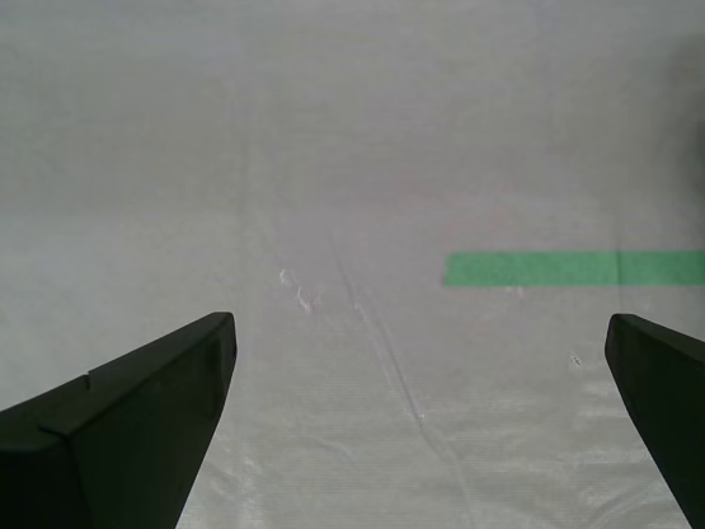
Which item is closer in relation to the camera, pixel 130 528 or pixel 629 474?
pixel 130 528

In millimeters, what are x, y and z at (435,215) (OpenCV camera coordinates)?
(46, -27, 274)

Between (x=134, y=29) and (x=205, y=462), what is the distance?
0.836 ft

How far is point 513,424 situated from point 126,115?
27.9cm

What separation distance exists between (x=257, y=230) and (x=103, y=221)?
0.292ft

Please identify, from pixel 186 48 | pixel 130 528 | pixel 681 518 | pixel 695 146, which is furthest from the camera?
pixel 186 48

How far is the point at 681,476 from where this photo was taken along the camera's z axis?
8.2 centimetres

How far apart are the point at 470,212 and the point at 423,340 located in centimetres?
7.5

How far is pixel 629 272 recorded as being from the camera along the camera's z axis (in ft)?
0.864

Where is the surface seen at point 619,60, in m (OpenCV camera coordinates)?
(0.156, -0.119, 0.279)

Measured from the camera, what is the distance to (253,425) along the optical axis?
265mm

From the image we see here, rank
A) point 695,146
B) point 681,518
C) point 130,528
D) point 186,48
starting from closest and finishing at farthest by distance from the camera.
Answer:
1. point 130,528
2. point 681,518
3. point 695,146
4. point 186,48

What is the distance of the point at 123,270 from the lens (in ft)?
0.926

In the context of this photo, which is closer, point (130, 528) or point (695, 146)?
point (130, 528)

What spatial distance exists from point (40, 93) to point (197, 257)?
0.469 feet

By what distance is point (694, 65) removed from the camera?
0.276 m

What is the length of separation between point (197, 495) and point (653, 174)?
302mm

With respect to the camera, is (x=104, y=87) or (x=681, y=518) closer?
(x=681, y=518)

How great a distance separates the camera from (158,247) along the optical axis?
0.283 meters

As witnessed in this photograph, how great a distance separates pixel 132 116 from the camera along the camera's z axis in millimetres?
295

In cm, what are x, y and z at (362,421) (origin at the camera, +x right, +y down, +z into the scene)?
(0.6, 8.2, 26.2)

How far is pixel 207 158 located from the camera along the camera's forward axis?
0.944 feet

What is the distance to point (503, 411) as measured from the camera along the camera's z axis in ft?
0.845
